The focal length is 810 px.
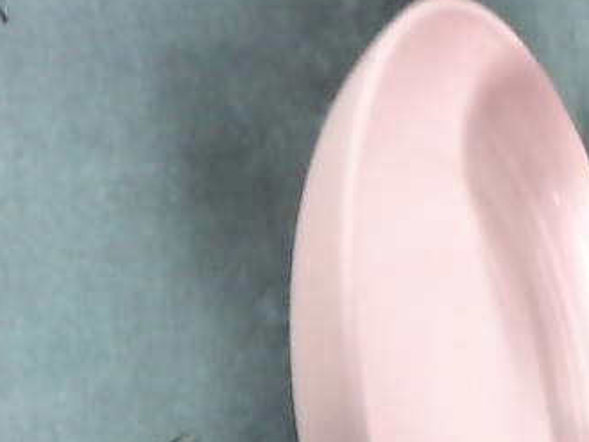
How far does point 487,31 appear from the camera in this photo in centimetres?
22.8

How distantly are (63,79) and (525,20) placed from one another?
18.2 cm

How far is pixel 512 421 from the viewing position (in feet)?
0.780

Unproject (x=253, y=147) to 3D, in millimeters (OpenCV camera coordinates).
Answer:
(-15, -28, 320)

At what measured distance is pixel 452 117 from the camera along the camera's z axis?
22.6 centimetres

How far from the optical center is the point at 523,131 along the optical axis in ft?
0.822

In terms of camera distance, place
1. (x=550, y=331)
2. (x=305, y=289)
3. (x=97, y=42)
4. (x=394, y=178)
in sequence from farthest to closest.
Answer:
(x=97, y=42)
(x=550, y=331)
(x=394, y=178)
(x=305, y=289)

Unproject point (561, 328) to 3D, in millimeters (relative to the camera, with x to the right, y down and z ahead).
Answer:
(87, 35, 256)

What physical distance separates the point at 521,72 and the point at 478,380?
0.314 feet

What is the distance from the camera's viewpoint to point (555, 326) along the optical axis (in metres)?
0.256

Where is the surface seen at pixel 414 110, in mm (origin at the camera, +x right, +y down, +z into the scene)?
(30, -28, 206)

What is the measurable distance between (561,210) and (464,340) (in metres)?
0.065

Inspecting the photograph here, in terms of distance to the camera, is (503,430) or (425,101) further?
(503,430)

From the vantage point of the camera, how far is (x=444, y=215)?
0.223m

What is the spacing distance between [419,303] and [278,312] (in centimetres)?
10.5

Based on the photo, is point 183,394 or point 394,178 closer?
point 394,178

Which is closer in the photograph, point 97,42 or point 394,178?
point 394,178

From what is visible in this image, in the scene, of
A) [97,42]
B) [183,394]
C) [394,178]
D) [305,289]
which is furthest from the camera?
[97,42]

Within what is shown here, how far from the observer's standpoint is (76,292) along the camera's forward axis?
31.3 cm

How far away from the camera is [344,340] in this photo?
132mm

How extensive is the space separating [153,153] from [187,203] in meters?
0.024

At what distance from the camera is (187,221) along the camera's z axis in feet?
1.036

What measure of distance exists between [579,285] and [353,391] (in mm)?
156
